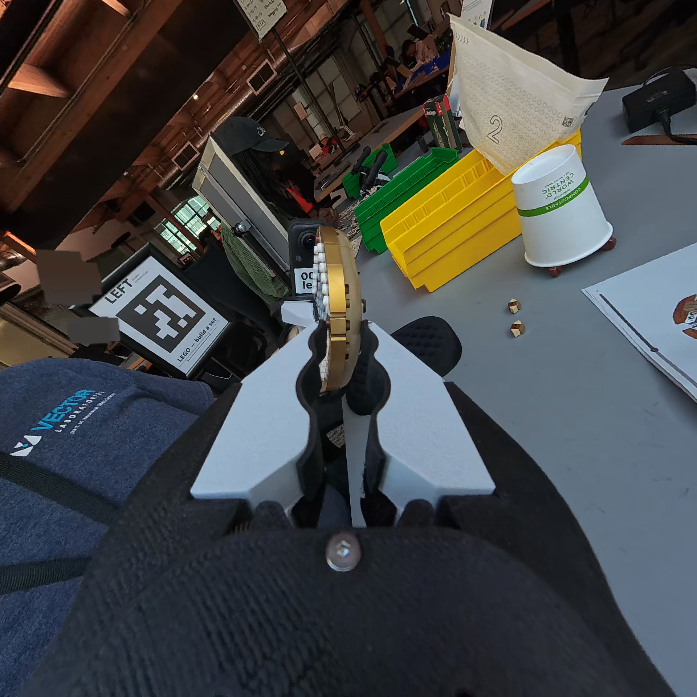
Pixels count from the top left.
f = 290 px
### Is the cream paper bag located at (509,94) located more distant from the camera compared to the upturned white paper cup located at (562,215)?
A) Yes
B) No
A

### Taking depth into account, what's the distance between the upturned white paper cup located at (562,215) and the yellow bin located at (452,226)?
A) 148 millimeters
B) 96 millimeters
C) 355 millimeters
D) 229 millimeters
A

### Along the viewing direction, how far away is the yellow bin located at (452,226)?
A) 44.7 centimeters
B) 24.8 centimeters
A

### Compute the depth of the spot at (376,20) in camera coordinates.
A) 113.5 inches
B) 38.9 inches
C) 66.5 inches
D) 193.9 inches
D

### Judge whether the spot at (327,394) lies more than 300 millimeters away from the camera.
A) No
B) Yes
B

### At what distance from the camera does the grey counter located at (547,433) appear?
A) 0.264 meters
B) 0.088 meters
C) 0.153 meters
A

